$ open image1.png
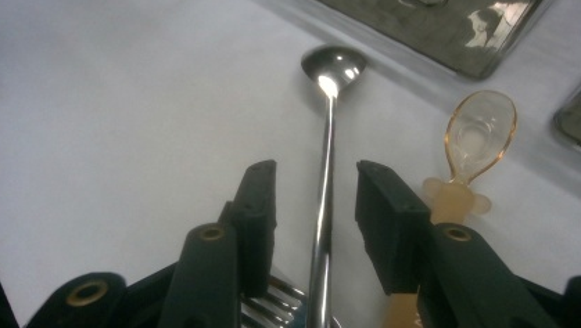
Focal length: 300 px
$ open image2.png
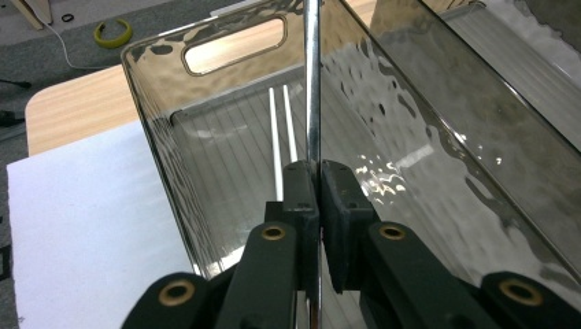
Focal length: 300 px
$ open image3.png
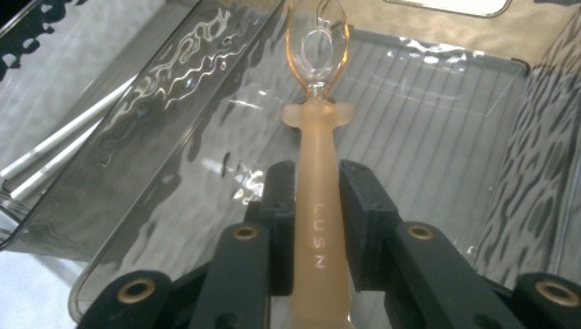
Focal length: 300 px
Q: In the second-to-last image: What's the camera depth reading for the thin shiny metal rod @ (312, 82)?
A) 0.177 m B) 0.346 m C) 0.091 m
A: C)
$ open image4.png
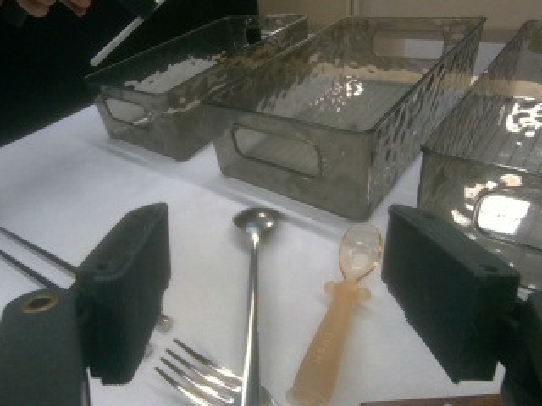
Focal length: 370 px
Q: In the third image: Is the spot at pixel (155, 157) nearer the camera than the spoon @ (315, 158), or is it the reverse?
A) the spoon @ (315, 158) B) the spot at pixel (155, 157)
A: A)
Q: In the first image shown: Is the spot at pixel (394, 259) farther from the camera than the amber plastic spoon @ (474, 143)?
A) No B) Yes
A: A)
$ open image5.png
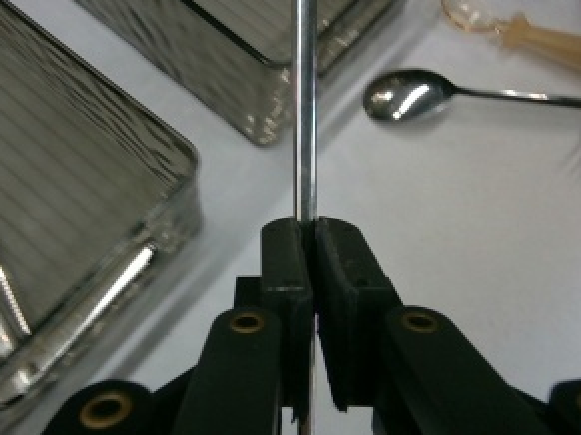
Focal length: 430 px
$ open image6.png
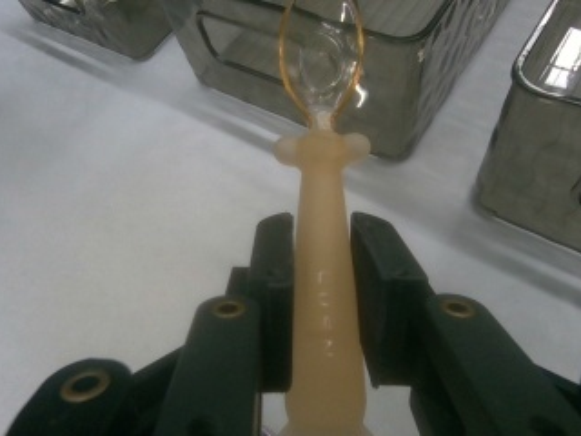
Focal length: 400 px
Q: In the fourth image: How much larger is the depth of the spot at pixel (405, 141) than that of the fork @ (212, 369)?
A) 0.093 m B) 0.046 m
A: A)
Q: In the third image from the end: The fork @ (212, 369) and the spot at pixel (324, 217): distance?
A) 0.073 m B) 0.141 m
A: B)
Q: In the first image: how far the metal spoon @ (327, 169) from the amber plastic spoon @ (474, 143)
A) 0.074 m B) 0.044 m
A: A)
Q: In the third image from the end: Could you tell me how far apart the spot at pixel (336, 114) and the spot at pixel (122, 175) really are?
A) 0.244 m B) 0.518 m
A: A)
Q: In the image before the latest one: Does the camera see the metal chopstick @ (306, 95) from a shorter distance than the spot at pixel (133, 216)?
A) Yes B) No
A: A)
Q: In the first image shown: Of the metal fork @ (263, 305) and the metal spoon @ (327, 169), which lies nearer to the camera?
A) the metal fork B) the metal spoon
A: A)
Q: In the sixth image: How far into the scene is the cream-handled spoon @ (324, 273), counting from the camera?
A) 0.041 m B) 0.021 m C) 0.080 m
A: C)
